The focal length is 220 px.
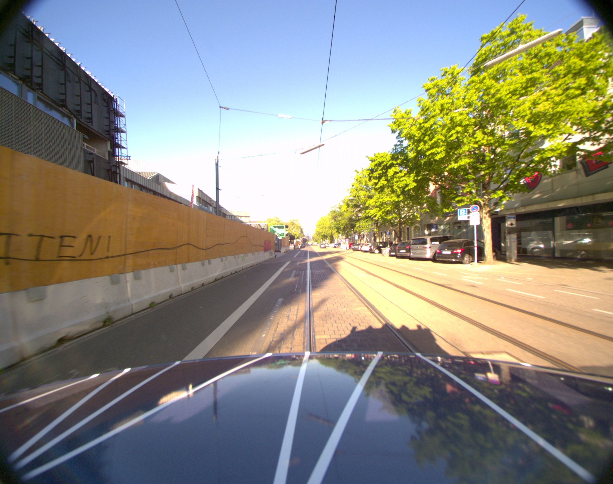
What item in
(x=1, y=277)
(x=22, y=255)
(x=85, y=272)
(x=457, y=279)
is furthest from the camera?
(x=457, y=279)

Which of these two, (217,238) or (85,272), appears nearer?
(85,272)

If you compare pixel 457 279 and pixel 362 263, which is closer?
pixel 457 279

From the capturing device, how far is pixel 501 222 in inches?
658

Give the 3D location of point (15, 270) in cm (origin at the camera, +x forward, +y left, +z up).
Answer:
(316, 429, -38)

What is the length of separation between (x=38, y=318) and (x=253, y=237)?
13659 mm

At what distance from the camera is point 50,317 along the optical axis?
3.55 meters

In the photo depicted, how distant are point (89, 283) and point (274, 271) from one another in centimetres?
902

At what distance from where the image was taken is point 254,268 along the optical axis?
15751 millimetres

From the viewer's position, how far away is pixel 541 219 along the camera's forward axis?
13.9 metres

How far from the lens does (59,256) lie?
3.69m

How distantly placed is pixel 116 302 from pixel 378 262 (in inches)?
661

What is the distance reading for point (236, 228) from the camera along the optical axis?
1293cm

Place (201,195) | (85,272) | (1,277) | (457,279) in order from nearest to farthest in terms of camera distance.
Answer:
(1,277)
(85,272)
(457,279)
(201,195)

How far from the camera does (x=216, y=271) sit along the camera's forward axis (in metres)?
9.92

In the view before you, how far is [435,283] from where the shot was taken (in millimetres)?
8607

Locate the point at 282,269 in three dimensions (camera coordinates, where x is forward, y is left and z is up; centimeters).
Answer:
(1384, 160, -163)

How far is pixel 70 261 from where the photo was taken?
391 cm

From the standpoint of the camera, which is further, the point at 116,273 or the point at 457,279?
the point at 457,279

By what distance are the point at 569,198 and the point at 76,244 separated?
21.1m

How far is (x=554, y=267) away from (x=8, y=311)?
19.5 metres

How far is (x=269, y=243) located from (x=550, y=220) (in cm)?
2178

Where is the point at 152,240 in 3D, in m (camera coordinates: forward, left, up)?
(5.96, 4.30, 0.10)
